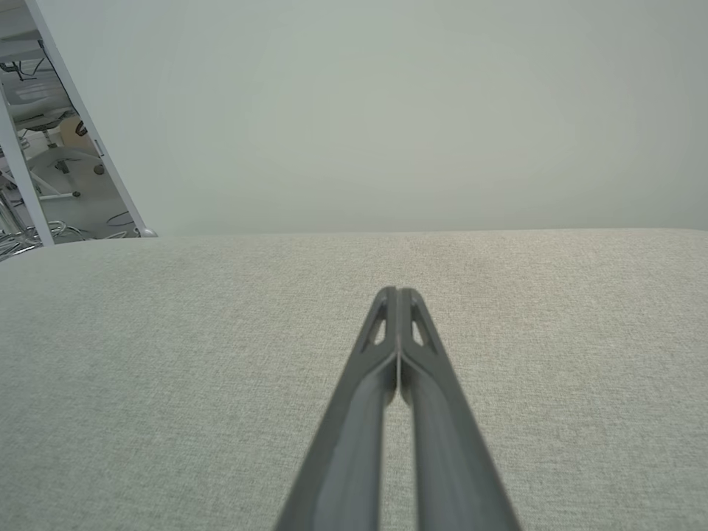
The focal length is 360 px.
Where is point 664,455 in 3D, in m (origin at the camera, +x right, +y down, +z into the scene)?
(0.175, 0.108, 0.184)

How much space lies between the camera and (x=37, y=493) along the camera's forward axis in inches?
9.13

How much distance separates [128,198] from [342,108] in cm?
58.9

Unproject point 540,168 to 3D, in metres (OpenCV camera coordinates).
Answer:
(0.303, -0.158, 0.560)

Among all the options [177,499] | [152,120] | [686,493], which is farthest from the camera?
[152,120]

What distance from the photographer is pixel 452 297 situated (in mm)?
323

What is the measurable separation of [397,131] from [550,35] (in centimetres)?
25.6

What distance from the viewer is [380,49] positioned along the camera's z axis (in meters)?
0.538

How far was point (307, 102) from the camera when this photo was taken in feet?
2.039

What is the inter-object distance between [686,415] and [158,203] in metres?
0.963

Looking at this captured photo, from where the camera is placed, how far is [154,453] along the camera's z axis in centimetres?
24.0

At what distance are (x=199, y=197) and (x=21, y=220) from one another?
116.7cm

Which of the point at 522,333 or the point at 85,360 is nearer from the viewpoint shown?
the point at 522,333

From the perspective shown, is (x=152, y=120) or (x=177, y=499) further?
(x=152, y=120)

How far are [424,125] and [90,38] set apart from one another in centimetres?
63.5

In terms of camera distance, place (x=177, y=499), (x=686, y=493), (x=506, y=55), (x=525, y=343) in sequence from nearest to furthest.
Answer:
(x=686, y=493) → (x=177, y=499) → (x=525, y=343) → (x=506, y=55)

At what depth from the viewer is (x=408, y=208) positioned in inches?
26.55

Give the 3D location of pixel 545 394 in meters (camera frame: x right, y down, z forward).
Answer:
(0.126, 0.086, 0.228)

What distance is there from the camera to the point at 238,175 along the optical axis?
75.1cm

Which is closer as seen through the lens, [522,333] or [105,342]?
[522,333]

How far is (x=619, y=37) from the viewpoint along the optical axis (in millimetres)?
436

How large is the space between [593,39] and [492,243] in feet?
1.061

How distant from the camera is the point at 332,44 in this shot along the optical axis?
55.6 centimetres
